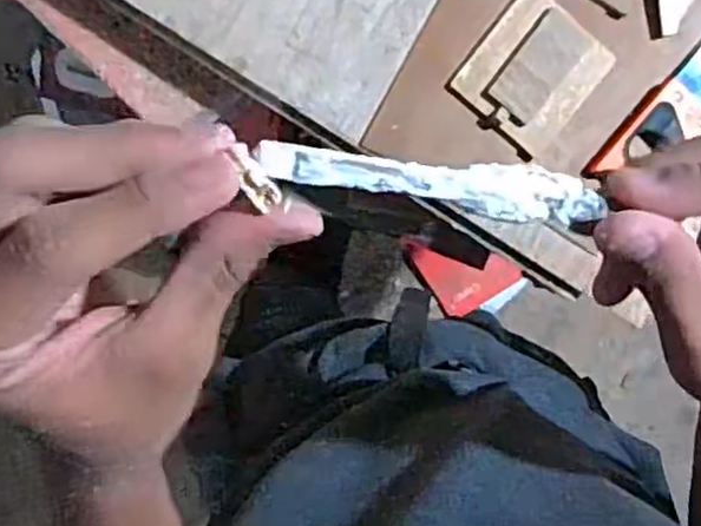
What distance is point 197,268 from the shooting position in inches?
8.83

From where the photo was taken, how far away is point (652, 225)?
20.7 cm

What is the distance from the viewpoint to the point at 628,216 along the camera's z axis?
207 millimetres

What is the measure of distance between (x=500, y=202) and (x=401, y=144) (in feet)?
1.923

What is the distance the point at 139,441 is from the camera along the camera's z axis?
24.5cm

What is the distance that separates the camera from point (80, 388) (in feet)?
0.745

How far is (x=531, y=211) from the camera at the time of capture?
214mm

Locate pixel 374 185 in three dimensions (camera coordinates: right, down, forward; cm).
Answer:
(0.7, -2.0, 21.5)

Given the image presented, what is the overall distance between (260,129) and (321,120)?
0.101 metres

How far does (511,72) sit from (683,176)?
0.598 metres

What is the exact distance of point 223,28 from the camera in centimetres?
80.0

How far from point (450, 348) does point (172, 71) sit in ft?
1.667

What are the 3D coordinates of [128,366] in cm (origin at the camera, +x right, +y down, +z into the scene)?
(-6.3, 3.1, 23.0)

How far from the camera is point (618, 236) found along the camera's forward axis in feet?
0.681

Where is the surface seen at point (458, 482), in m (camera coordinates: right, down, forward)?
(0.049, 0.099, 0.337)

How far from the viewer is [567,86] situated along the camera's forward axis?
780 mm
